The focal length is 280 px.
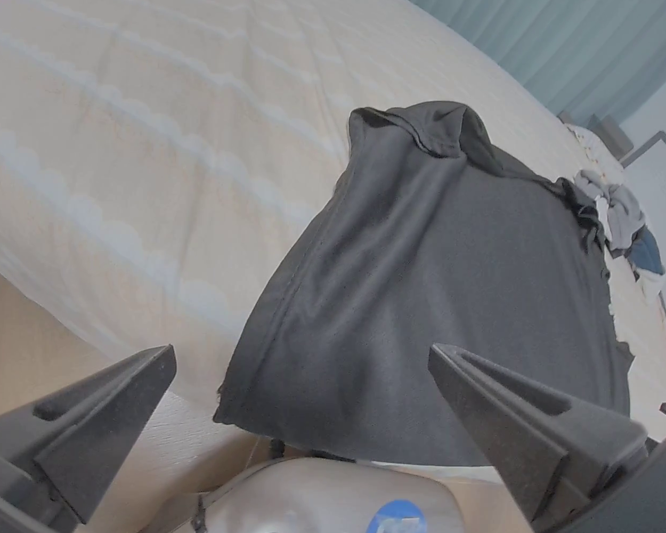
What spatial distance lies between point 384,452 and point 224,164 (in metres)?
0.194

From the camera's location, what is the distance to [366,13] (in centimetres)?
43.0

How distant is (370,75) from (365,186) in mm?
206

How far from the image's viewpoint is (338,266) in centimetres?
16.0

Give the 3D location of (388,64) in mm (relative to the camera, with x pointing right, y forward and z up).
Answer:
(88, 332, 286)

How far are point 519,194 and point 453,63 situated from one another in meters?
0.414

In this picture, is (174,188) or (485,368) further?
(174,188)

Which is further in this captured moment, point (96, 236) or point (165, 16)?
point (165, 16)

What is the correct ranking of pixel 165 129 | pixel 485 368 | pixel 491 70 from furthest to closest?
pixel 491 70 → pixel 165 129 → pixel 485 368

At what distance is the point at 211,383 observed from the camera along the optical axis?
13.9 cm

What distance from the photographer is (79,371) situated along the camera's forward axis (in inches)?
14.33

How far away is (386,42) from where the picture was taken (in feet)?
1.242

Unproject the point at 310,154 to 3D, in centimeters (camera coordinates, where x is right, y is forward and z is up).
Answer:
(-1.5, 19.2, 8.2)

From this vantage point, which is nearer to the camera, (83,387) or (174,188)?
(83,387)

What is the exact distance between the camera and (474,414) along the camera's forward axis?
75 mm

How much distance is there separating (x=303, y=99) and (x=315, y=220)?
0.413 ft

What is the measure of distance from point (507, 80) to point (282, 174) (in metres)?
1.156

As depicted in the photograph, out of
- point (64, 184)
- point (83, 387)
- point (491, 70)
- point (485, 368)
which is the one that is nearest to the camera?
point (83, 387)

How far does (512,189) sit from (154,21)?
1.561 ft

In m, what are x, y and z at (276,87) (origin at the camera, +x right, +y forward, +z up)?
(-0.047, 0.205, 0.155)

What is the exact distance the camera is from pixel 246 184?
0.157m

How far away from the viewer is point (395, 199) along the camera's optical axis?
199 mm

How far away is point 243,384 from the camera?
0.410 feet
